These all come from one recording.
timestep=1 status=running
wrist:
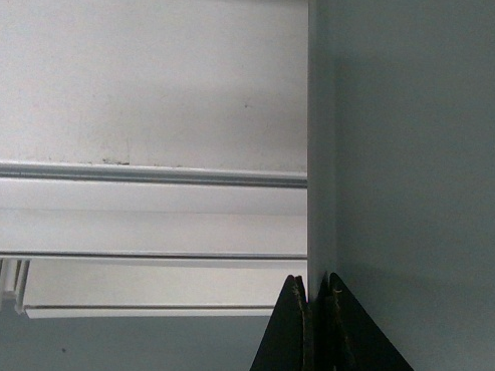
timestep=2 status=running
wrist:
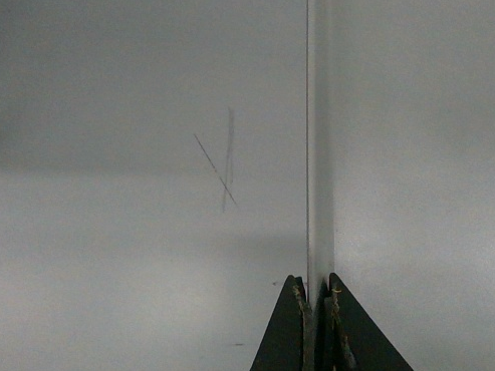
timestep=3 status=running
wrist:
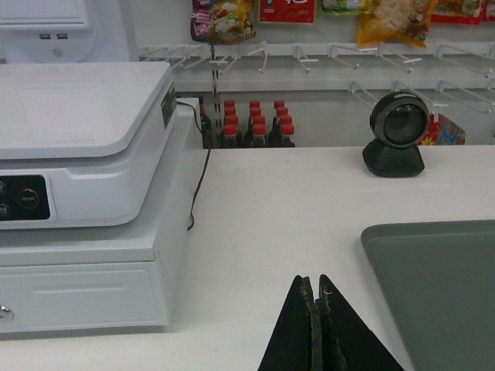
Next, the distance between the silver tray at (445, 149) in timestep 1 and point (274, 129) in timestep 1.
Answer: Approximately 14.9 cm.
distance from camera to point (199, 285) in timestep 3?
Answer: Approximately 45.1 cm.
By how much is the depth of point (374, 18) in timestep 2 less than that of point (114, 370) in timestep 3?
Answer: 22.8 cm.
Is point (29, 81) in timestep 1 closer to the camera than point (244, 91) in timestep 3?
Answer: Yes.
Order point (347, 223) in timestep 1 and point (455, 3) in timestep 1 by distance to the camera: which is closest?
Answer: Point (347, 223) in timestep 1.
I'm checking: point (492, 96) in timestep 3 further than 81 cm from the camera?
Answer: Yes.
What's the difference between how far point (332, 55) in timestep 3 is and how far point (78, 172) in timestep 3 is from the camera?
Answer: Approximately 78.5 cm.
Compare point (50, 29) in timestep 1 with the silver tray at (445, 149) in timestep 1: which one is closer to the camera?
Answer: The silver tray at (445, 149) in timestep 1.
